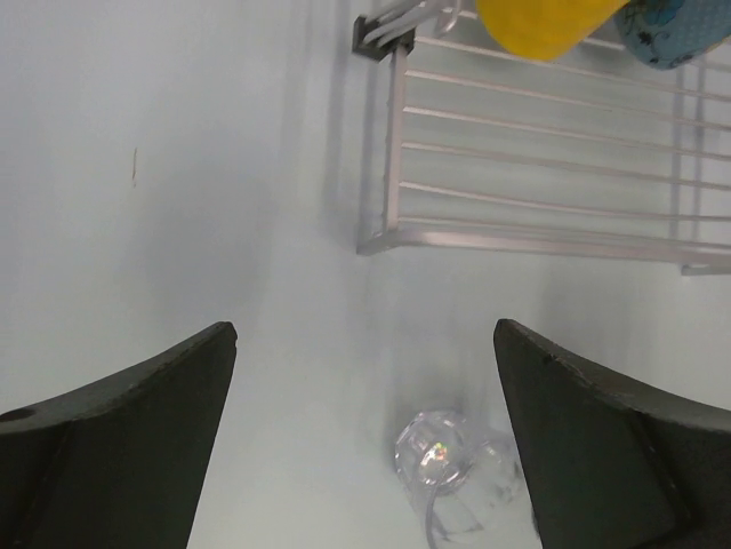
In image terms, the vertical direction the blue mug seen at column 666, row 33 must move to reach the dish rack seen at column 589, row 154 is down.
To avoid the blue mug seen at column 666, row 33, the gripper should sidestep left.
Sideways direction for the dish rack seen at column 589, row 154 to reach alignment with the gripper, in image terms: left.
